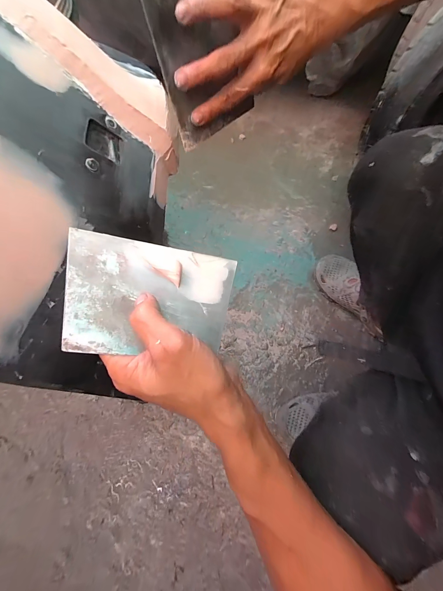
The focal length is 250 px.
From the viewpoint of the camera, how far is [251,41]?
0.244 meters

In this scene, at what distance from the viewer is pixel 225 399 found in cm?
17.4

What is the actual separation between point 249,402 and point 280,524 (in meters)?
0.079

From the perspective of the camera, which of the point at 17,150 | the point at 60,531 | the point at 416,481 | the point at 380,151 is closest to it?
the point at 416,481

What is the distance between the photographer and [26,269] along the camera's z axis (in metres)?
0.227

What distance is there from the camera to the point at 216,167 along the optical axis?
2.529 ft

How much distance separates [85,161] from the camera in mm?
258

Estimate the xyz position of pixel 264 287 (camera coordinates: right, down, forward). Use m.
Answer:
(0.116, -0.021, 0.687)

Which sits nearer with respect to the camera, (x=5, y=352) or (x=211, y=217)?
(x=5, y=352)

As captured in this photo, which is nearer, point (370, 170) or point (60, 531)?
point (370, 170)

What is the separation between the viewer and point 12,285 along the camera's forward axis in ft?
0.720

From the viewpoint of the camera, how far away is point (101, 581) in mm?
516

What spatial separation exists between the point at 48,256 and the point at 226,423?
21.7 centimetres

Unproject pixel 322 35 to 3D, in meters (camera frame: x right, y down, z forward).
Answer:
(0.107, -0.276, 0.269)

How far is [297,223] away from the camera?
2.415ft

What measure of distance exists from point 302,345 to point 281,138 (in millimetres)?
657

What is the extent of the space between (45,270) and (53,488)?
0.607 meters

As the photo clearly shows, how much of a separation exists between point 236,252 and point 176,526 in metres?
0.666

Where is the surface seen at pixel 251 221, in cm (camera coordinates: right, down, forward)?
(8.7, -21.5, 73.9)

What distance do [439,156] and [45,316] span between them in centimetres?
44.0

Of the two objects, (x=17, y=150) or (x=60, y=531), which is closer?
(x=17, y=150)

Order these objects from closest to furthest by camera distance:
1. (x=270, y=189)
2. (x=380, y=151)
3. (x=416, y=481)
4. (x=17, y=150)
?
(x=416, y=481)
(x=17, y=150)
(x=380, y=151)
(x=270, y=189)

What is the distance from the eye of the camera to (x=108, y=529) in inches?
21.91
